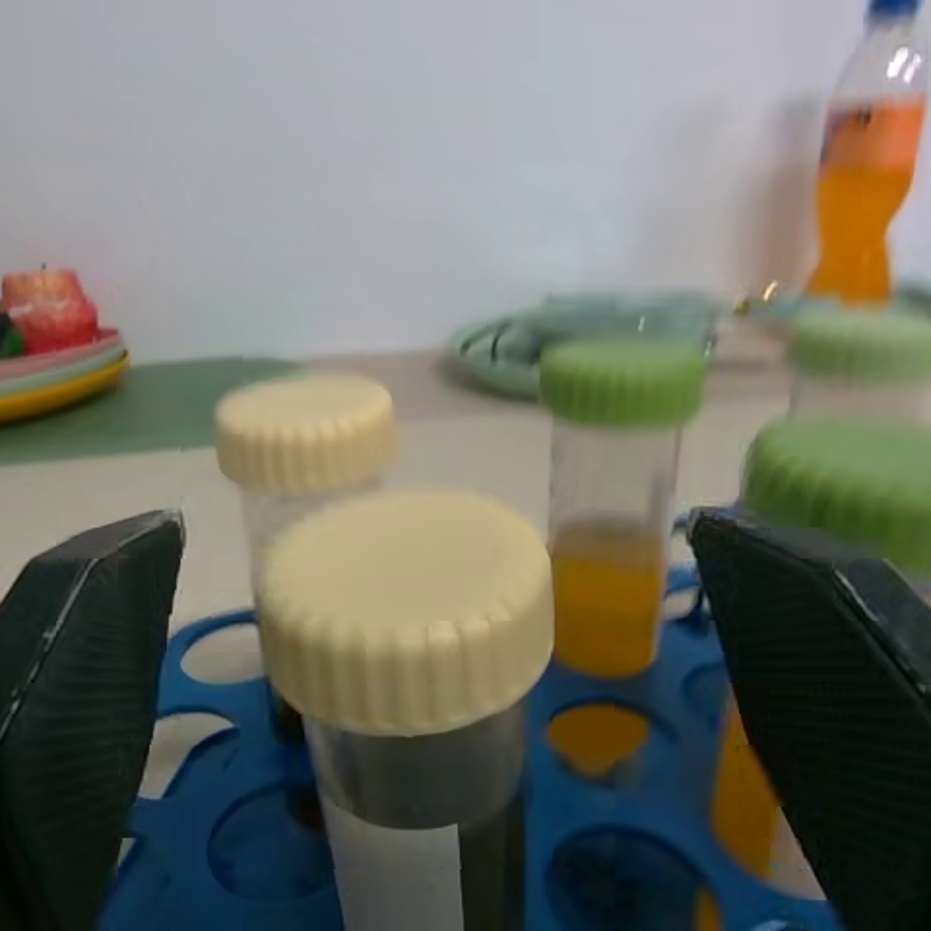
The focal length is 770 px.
Operator: How wide is the green cap at [602, 383], so I know how far to open the claw? Report lengths in centimetres. Leave out the unit.
Robot: 3.3
Operator: distance camera the green cap at [602, 383]
Report lengths in centimetres. Leave out the unit.
Robot: 15.2
